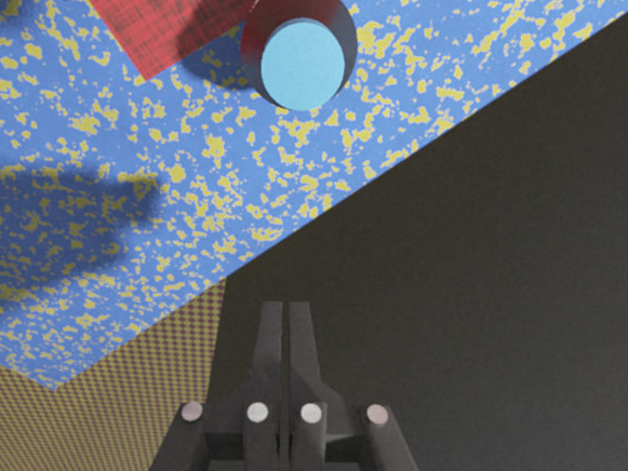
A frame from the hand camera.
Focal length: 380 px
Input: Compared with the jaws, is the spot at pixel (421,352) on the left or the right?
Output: right
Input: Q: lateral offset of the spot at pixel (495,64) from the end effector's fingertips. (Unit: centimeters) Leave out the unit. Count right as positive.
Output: 12.7
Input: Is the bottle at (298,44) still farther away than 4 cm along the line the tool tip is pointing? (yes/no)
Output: Yes
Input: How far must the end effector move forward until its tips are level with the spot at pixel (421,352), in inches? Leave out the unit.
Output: 7.6
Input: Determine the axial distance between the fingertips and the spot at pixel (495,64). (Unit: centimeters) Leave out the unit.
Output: 16.7
